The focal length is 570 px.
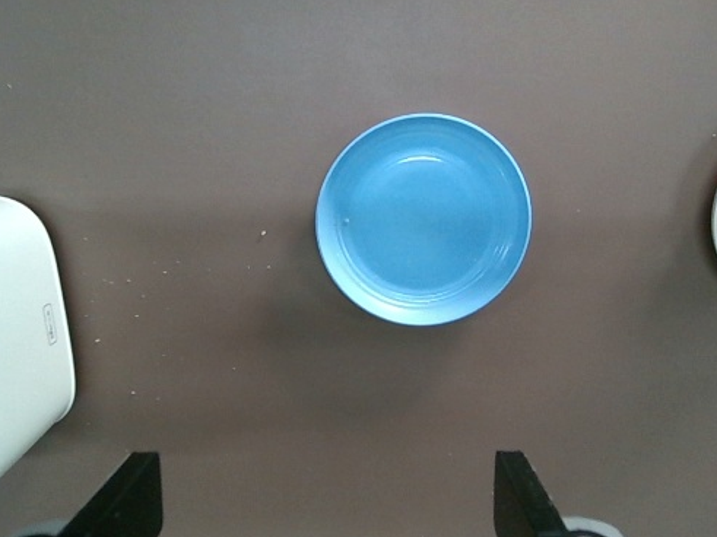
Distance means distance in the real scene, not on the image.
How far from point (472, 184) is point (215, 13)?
0.275m

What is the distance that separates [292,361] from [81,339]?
209 millimetres

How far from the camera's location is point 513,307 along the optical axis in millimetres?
566

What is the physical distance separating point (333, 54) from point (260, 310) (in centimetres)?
25.1

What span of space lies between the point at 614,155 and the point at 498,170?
0.386 feet

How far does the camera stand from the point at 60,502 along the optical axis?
60.7 centimetres

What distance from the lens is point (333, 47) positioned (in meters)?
0.498

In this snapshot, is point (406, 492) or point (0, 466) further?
point (406, 492)

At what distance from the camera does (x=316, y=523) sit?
0.623 meters

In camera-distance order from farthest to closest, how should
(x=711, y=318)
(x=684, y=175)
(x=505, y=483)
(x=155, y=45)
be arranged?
(x=711, y=318) → (x=684, y=175) → (x=155, y=45) → (x=505, y=483)

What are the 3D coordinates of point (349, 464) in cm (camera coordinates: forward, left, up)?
(60.6, 0.9, -20.8)

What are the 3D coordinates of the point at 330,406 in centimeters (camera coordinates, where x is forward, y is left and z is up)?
(58.8, 2.8, -14.2)

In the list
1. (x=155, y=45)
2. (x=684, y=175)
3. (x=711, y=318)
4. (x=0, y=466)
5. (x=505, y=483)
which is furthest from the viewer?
(x=711, y=318)

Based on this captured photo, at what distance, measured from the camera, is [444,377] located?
0.583 m

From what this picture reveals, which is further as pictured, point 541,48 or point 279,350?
point 279,350

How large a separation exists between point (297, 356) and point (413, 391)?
0.126 metres

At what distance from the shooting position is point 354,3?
48.9 centimetres

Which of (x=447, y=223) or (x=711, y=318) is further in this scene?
(x=711, y=318)

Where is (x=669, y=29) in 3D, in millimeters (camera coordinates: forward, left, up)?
(502, -284, 218)

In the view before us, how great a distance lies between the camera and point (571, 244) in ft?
1.806

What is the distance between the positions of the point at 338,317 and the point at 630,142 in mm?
326

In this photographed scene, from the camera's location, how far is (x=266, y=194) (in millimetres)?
530

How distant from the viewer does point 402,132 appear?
505mm
